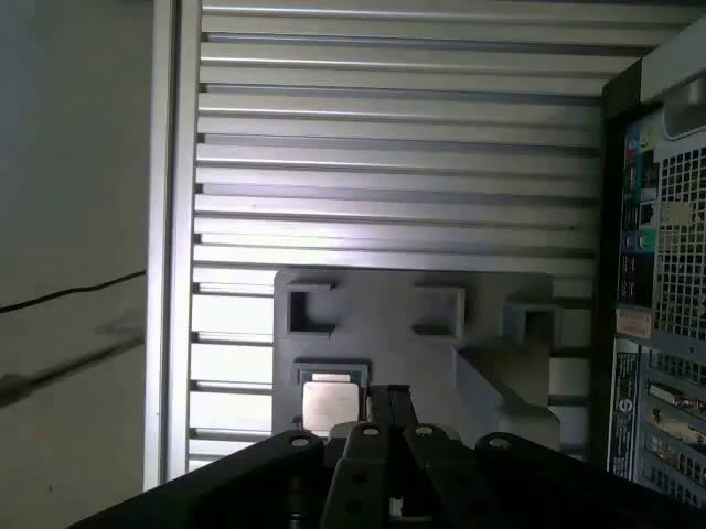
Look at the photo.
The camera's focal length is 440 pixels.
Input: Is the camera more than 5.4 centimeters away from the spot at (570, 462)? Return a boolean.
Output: true
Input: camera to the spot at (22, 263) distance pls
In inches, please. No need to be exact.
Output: 47 inches
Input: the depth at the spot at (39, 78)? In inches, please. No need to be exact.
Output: 46 inches
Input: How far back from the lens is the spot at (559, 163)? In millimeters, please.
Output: 340 millimeters
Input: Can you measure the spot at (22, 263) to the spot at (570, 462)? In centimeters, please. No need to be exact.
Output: 146 centimeters
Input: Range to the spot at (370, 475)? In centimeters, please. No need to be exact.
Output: 9 centimeters
